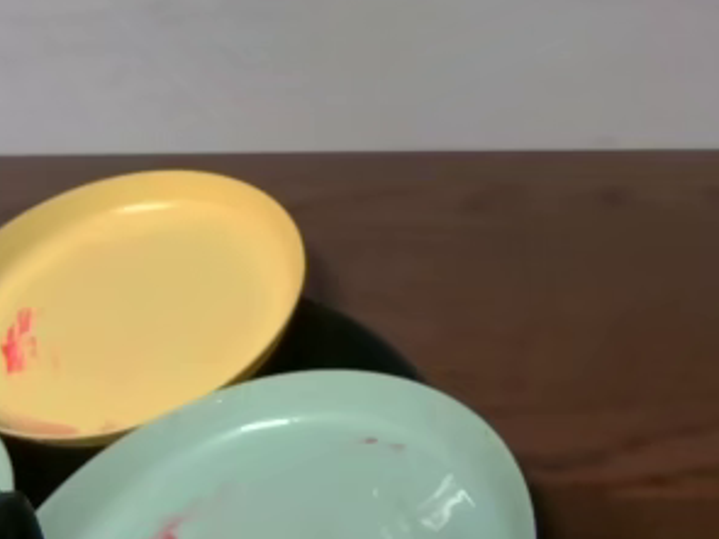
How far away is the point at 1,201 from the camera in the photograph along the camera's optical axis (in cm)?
58.9

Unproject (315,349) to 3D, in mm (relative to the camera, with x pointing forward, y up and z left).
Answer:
(381, -38, 20)

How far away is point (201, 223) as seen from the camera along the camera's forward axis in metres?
0.448

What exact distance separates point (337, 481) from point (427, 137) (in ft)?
1.167

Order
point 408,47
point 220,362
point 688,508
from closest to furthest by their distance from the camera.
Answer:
1. point 688,508
2. point 220,362
3. point 408,47

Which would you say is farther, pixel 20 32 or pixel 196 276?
pixel 20 32

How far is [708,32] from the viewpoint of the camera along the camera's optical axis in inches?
21.26

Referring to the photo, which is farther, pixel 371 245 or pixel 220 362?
pixel 371 245

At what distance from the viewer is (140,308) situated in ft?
1.352

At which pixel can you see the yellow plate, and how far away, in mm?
(115, 298), 418 mm

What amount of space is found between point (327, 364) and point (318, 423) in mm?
51

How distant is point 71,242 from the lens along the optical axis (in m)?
0.442

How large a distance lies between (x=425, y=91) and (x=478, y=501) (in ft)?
1.227

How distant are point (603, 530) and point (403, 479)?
0.263ft

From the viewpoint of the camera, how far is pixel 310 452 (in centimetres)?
32.0

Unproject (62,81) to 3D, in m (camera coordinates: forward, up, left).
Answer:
(0.615, 0.144, 0.226)

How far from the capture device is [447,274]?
0.465 m

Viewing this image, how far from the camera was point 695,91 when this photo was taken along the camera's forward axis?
563 mm
